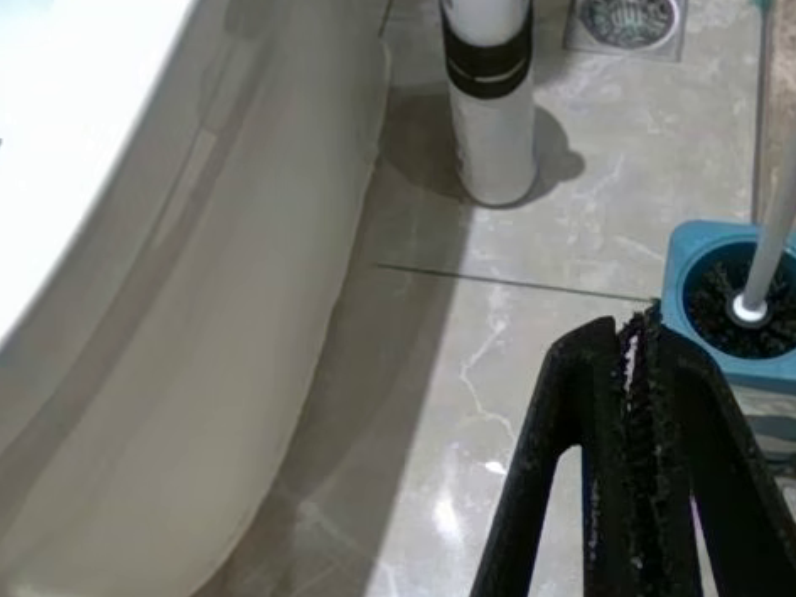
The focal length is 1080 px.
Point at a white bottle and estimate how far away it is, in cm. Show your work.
Pixel: (486, 0)
Opposite edges: (446, 36), (532, 35)
Apparent span = √((532 - 446)² + (36 - 35)²) = 86 px
True span ≈ 5.4 cm
Depth = focal length · true span / apparent span = 1080 · 5.4 / 86 = 67.8 cm
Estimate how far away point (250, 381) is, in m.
0.683
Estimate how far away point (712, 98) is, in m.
0.875
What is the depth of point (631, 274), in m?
0.809
